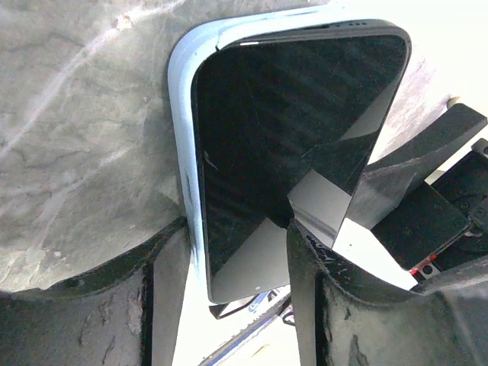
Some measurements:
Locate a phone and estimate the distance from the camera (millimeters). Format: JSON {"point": [288, 114], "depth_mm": 122}
